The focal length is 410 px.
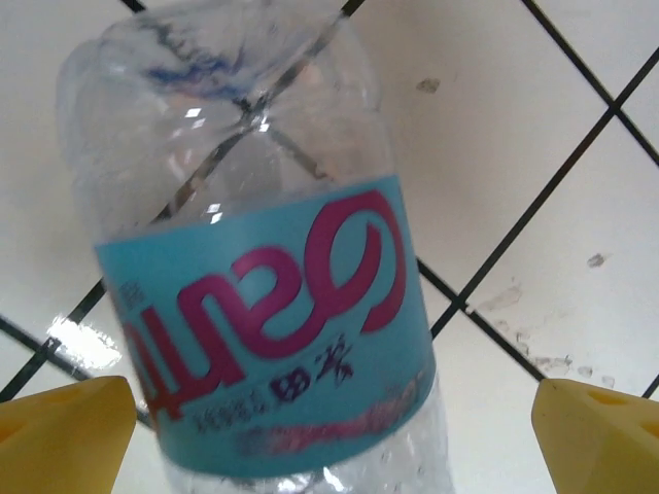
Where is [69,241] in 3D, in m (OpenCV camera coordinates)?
(-0.080, -0.002, 0.125)

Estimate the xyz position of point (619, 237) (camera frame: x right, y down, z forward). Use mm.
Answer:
(120, -5, 165)

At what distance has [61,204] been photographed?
123mm

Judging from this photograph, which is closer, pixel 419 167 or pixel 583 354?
pixel 419 167

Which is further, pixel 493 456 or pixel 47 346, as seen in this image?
pixel 493 456

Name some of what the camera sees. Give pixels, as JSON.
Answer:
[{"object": "bottle", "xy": [268, 309]}]

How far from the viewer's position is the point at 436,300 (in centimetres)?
15.1

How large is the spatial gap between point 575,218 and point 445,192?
5.7 centimetres

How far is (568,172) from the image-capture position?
0.158 meters

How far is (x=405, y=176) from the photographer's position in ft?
0.475

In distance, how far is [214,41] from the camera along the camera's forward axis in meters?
0.125

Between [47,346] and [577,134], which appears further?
[577,134]

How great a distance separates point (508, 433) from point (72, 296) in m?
0.168

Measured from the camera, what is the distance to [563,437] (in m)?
0.084

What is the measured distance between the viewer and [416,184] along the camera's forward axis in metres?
0.146

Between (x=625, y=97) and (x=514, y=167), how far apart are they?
5.7 centimetres

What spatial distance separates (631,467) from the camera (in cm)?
6.6

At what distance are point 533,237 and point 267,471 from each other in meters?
0.132
